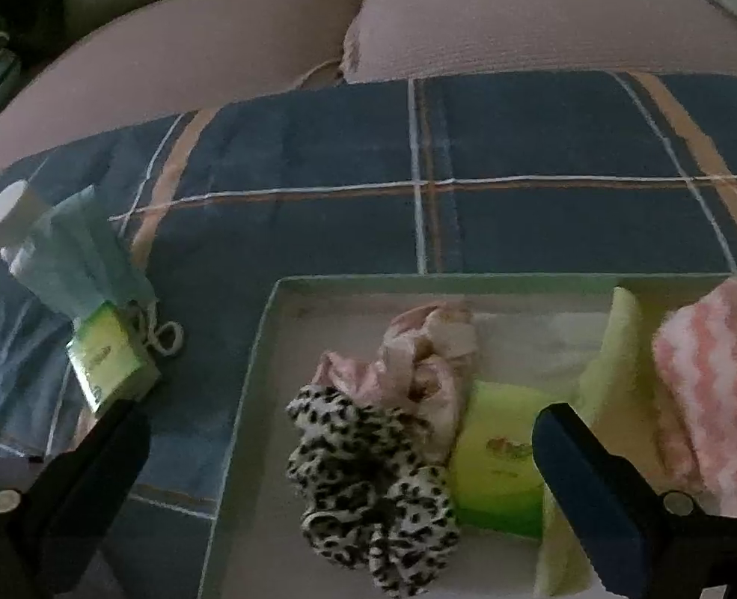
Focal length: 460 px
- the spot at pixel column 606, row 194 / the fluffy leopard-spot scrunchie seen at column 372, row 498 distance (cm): 23.8
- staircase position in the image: no staircase in view
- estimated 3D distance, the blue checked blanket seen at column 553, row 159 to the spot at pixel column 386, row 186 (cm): 12.2
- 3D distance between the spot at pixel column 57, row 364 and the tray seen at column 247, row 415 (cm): 17.9
